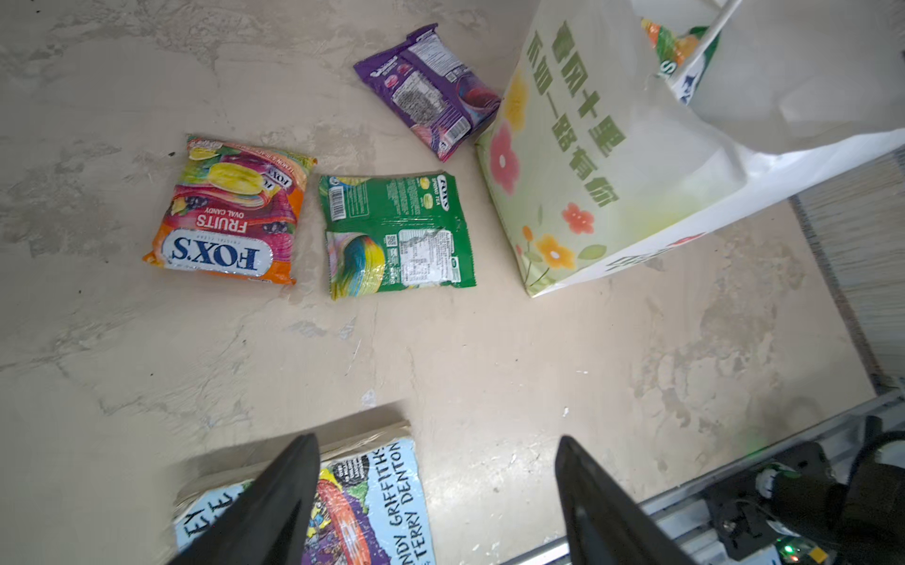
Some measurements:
- If the camera pans right, will the orange snack packet at (230, 218) drift toward the middle of the frame?
- no
- If a wiper moved leftward across the whole photo, which would it pass later, the purple packet at (416, 75) or the orange snack packet at (230, 218)?
- the orange snack packet
- If pixel rows were numbered from the bottom of the photo upward, which of the purple packet at (416, 75) or the green packet at (397, 230) would sit on a lower-numbered row?
- the green packet
